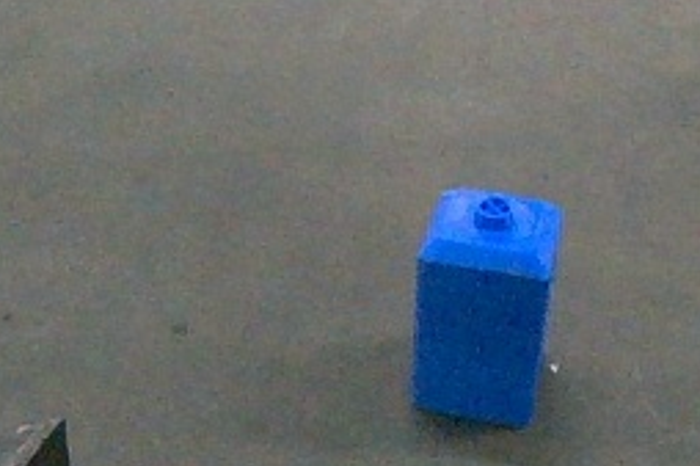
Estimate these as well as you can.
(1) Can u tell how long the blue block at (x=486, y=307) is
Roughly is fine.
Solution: About 3 inches.
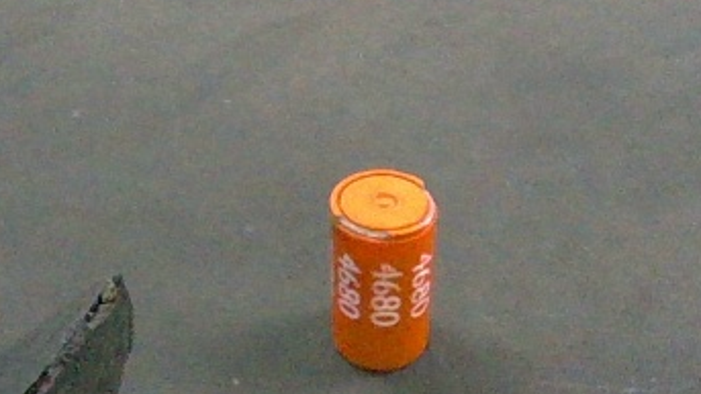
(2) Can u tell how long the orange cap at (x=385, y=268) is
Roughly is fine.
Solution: About 4 inches.
